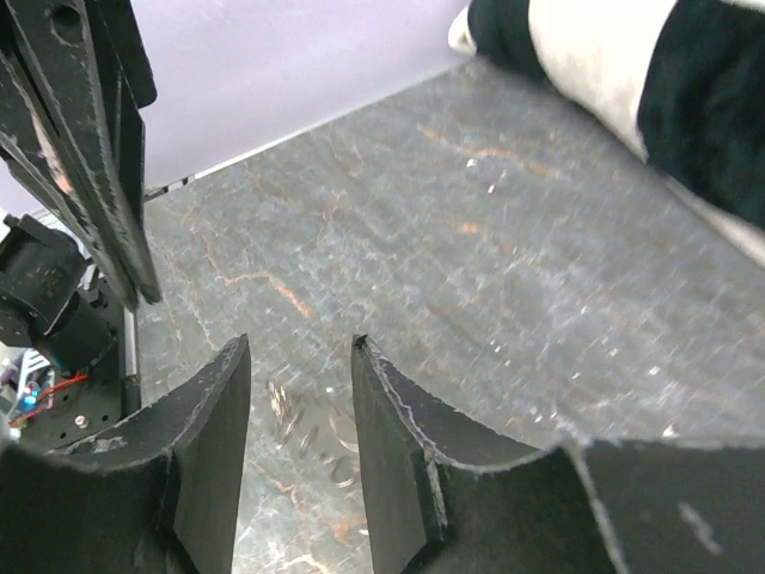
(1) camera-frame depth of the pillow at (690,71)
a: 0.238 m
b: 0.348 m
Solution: b
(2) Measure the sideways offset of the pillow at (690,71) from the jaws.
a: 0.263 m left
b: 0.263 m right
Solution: b
